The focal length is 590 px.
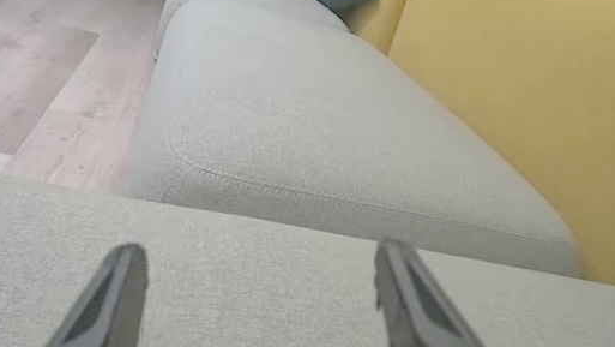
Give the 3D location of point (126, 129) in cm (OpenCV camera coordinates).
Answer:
(-47.2, -11.6, 150.4)

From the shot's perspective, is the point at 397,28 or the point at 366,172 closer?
the point at 366,172

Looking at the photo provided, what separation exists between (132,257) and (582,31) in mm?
986

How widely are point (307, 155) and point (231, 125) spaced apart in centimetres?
9.8

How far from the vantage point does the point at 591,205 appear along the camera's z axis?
2.684ft

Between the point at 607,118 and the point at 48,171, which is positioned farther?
the point at 48,171

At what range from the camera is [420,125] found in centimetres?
90.0

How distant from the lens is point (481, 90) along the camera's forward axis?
1166 millimetres

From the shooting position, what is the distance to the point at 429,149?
0.808 m

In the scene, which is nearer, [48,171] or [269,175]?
[269,175]

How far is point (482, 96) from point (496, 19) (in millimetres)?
158

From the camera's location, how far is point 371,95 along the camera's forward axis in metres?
0.965

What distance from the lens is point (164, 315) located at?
0.317m

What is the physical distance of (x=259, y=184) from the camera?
2.080ft

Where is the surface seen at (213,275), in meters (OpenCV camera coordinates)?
(-0.060, 0.065, 0.368)

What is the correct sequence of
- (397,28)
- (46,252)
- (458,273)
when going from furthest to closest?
(397,28)
(458,273)
(46,252)

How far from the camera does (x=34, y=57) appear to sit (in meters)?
1.819

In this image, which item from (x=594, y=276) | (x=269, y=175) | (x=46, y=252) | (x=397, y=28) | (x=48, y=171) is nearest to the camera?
(x=46, y=252)

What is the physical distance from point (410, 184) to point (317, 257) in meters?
0.300

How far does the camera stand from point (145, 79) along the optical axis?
6.337 ft

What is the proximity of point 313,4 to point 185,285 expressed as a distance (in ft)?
5.801

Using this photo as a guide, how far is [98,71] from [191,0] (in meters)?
0.497

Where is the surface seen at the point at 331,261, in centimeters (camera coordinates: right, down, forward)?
(1.7, 6.6, 43.9)
